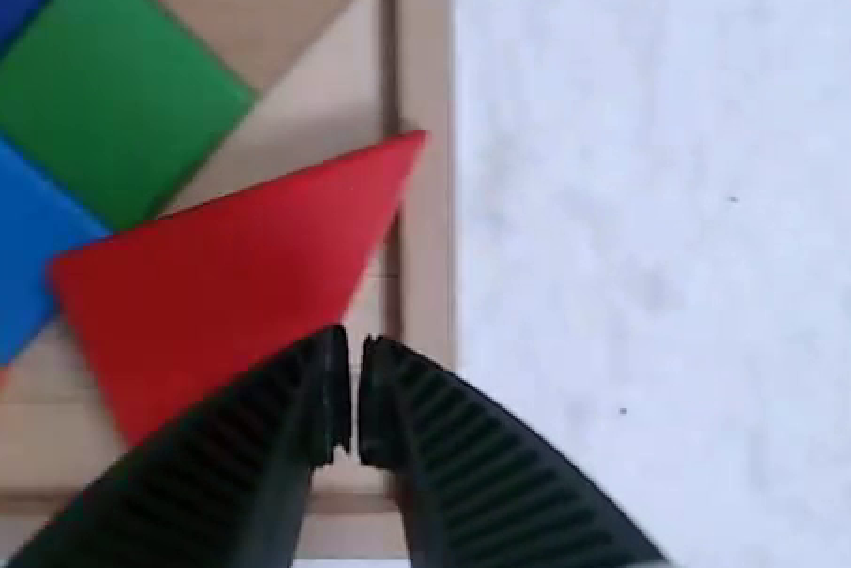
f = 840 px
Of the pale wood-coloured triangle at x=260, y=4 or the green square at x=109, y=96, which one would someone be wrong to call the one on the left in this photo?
The pale wood-coloured triangle
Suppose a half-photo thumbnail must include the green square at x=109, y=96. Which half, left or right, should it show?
Left
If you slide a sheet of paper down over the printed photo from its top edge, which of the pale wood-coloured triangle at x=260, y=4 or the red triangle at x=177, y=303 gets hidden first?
The pale wood-coloured triangle
